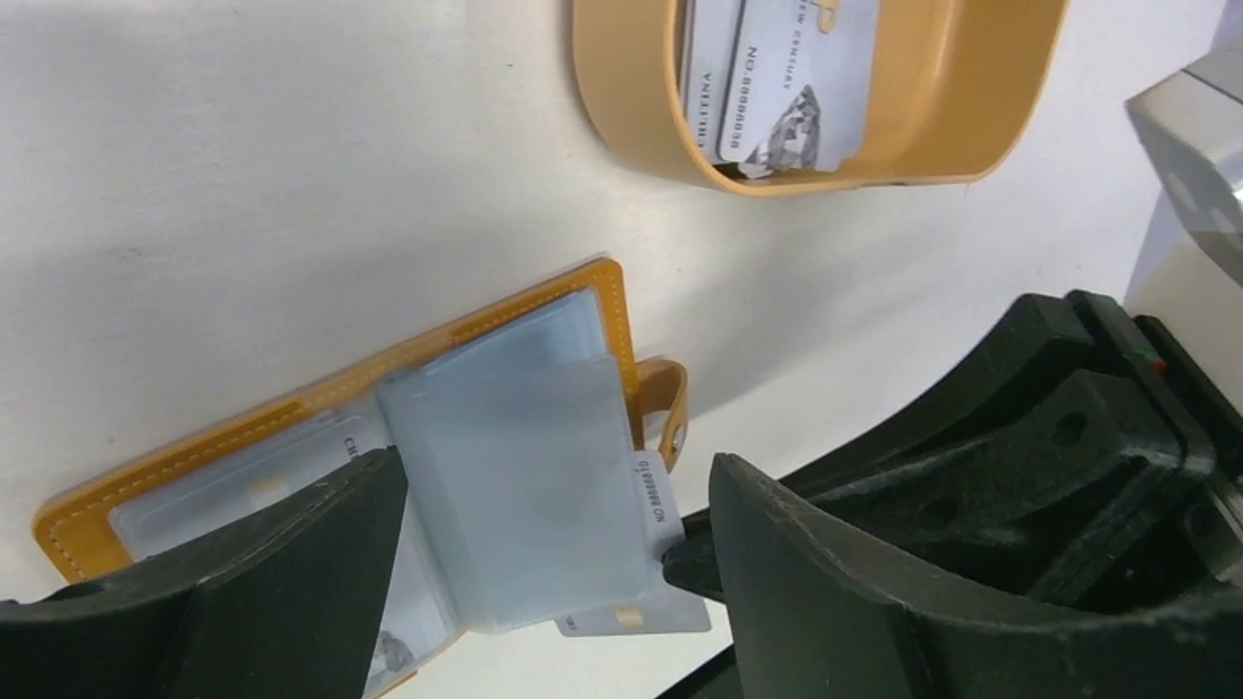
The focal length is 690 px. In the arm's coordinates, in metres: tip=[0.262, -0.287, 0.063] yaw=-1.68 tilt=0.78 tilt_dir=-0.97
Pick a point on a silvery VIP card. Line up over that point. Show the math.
Silvery VIP card: at (666, 611)
Spot straight below the gripper: (473, 403)
Gap right in the picture ≈ 0.053 m
Gap up in the picture ≈ -0.081 m
Picture right, in the arm's axes = (cos(yaw), sin(yaw)) = (cos(-1.68), sin(-1.68)) = (-0.109, -0.994)
Picture up, in the arm's axes = (-sin(yaw), cos(yaw)) = (0.994, -0.109)
Move = gap right × picture right + gap up × picture up = 0.053 × (-0.109, -0.994) + (-0.081) × (0.994, -0.109) = (-0.086, -0.044) m
Goal = tip + move = (0.262, -0.287) + (-0.086, -0.044) = (0.176, -0.331) m
Distance to move = √((-0.086)² + (-0.044)²) = 0.097 m
Already lined up (within 0.02 m)? 0.097 ≥ 0.02, so no
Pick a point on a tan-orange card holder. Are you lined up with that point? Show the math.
Tan-orange card holder: at (73, 531)
Spot straight below the gripper: (473, 403)
Gap right in the picture ≈ -0.089 m
Gap up in the picture ≈ -0.011 m
Picture right, in the arm's axes = (cos(yaw), sin(yaw)) = (cos(-1.68), sin(-1.68)) = (-0.109, -0.994)
Picture up, in the arm's axes = (-sin(yaw), cos(yaw)) = (0.994, -0.109)
Move = gap right × picture right + gap up × picture up = -0.089 × (-0.109, -0.994) + (-0.011) × (0.994, -0.109) = (-0.001, 0.090) m
Goal = tip + move = (0.262, -0.287) + (-0.001, 0.090) = (0.261, -0.197) m
Distance to move = √((-0.001)² + 0.090²) = 0.090 m
Lined up (within 0.02 m)? 0.090 ≥ 0.02, so no
